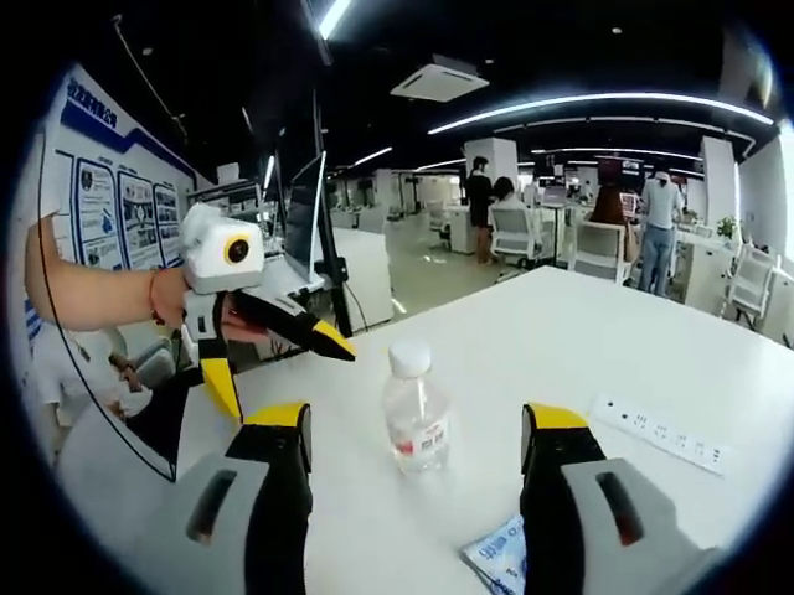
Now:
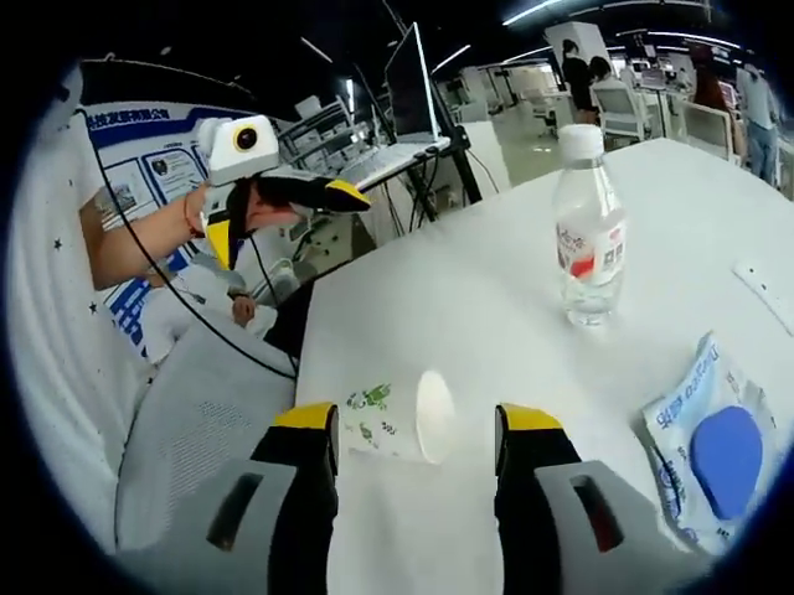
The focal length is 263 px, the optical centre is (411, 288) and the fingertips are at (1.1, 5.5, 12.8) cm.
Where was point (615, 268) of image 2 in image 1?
[436, 447]
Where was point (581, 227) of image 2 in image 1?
[401, 424]
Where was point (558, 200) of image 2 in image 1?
[387, 393]
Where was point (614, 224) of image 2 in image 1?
[432, 423]
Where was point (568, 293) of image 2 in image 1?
[399, 457]
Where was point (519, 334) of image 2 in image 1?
[359, 483]
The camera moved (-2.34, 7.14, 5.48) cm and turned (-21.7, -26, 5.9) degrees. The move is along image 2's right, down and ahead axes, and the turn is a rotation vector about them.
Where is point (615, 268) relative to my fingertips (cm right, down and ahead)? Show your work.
In image 1: (436, 447)
Lens distortion: too large to triangulate
Depth ≈ 15.4 cm
Right of the camera ≈ 15.5 cm
Down from the camera ≈ -1.5 cm
Offset = (right, down, depth) - fingertips = (15.5, -1.5, 15.4) - (1.1, 5.5, 12.8) = (14.4, -7.0, 2.6) cm
Would closing now pinch that exact spot? no
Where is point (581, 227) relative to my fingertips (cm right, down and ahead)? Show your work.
In image 1: (401, 424)
Lens distortion: too large to triangulate
Depth ≈ 14.8 cm
Right of the camera ≈ 11.5 cm
Down from the camera ≈ -4.2 cm
Offset = (right, down, depth) - fingertips = (11.5, -4.2, 14.8) - (1.1, 5.5, 12.8) = (10.4, -9.7, 2.0) cm
Would closing now pinch that exact spot? no
